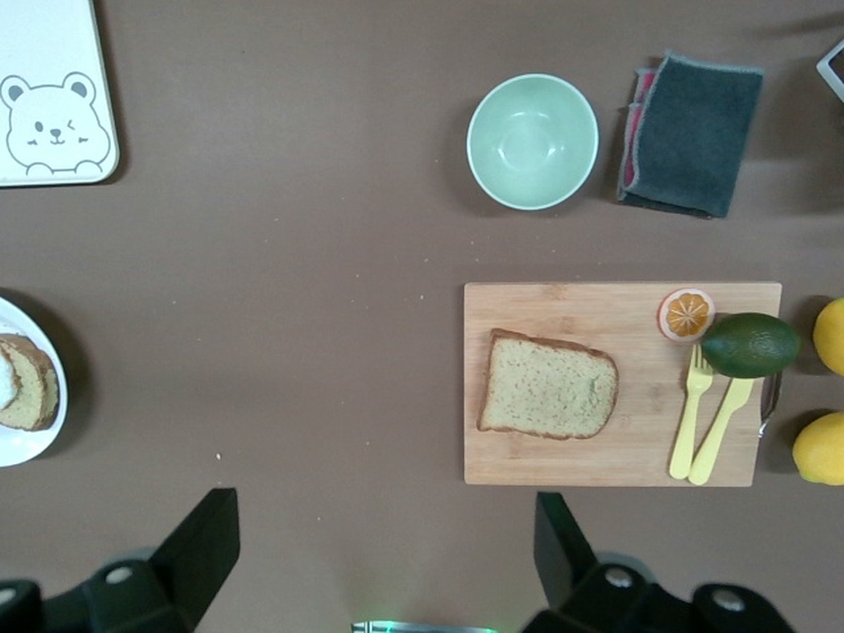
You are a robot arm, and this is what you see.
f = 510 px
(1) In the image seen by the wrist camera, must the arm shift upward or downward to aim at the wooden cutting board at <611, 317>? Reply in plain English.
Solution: That's a move up.
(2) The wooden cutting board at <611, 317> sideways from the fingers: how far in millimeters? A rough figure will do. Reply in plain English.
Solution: 212 millimeters to the right, more or less.
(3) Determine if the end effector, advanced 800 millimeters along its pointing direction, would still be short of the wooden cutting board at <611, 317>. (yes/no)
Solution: no
